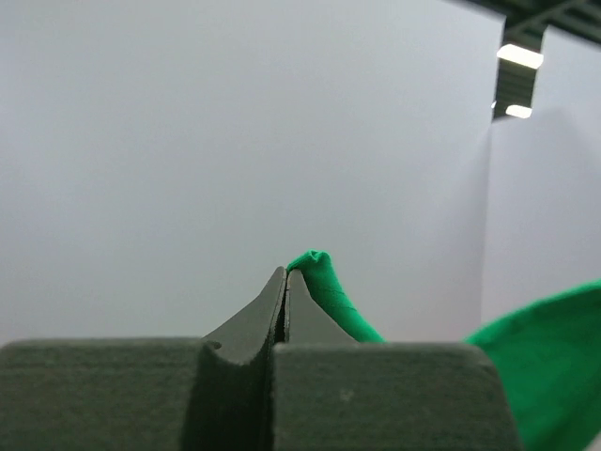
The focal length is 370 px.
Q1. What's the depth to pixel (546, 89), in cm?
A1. Somewhere near 89.9 cm.

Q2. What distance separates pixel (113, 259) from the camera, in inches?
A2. About 26.5 in from the camera.

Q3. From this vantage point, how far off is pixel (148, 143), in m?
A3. Maybe 0.680 m.

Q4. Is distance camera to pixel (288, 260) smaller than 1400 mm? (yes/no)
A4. Yes

